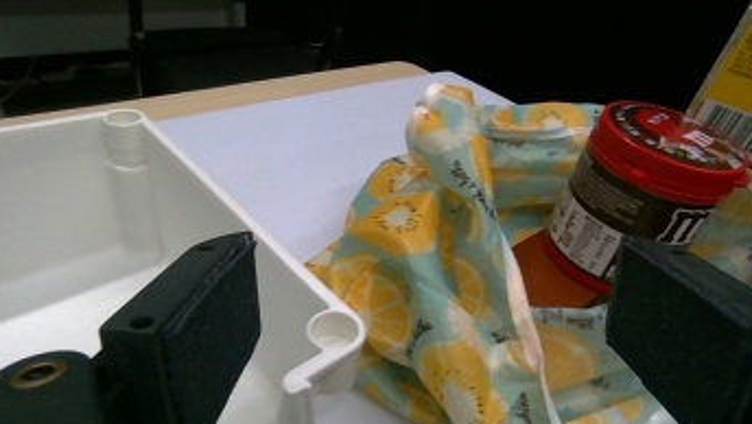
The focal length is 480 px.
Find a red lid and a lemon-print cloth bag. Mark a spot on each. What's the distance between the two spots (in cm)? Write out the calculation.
Red lid: at (654, 147), depth ~ 19.5 cm
Lemon-print cloth bag: at (499, 372), depth ~ 18.8 cm
Difference in the image plane ~ 11.3 cm
Depth difference = 19.5 - 18.8 = 0.7 cm
Distance = sqrt(difference in the image plane**2 + depth difference**2) = sqrt(11.3**2 + 0.7**2) = 11.3 cm
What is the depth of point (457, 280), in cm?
20.8
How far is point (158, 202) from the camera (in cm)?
25.7
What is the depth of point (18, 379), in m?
0.064
